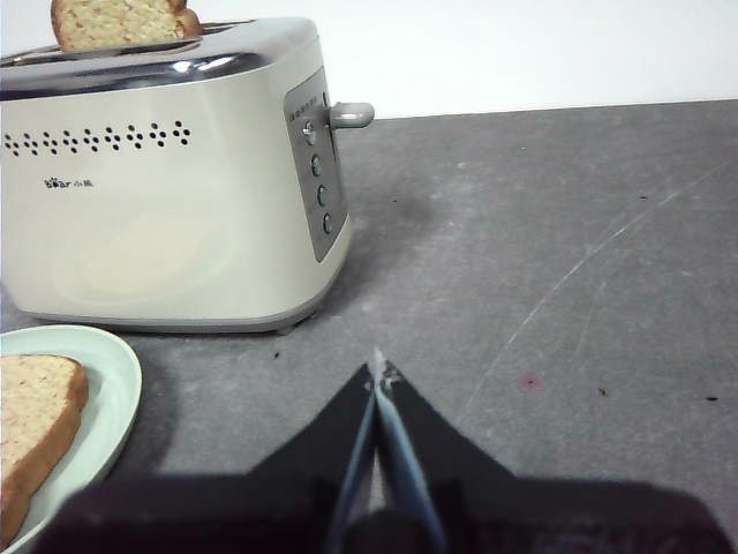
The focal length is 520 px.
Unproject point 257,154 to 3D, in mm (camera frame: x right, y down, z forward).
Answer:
(-67, -67, 289)

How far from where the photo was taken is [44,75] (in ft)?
0.911

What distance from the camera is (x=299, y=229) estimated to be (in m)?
0.325

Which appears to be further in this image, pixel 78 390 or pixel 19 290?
pixel 19 290

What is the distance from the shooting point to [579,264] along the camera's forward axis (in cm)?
39.0

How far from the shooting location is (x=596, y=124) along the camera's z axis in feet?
2.109

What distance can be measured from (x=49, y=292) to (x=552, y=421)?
0.339 meters

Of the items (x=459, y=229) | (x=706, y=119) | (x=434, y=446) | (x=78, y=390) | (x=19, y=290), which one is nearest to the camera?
(x=434, y=446)

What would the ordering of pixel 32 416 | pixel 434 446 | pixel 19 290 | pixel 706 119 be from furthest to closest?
1. pixel 706 119
2. pixel 19 290
3. pixel 32 416
4. pixel 434 446

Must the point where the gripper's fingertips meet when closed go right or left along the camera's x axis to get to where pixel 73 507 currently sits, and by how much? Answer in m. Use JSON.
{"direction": "left", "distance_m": 0.031}

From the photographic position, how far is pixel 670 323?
1.062 feet

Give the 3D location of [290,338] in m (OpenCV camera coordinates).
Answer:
(-0.060, 0.043, 0.355)

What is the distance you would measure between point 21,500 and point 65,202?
165 mm

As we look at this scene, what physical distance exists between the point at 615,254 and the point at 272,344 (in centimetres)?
26.3

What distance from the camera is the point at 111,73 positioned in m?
0.268

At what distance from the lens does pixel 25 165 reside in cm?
30.3

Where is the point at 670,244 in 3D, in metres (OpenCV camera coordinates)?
(0.223, -0.024, 0.399)

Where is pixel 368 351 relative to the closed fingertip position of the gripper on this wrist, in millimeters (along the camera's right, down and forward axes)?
(-6, 23, 201)

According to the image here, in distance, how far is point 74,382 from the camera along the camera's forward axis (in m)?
0.318

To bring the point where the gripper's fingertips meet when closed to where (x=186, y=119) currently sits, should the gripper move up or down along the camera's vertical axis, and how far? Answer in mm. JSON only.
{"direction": "up", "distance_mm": 107}

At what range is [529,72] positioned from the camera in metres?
0.699

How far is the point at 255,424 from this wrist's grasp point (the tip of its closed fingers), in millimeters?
183

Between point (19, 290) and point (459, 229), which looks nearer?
point (19, 290)

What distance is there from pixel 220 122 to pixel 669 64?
620 millimetres

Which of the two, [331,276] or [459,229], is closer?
[331,276]

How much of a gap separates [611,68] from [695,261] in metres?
0.402

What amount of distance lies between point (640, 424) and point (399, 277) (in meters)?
0.198
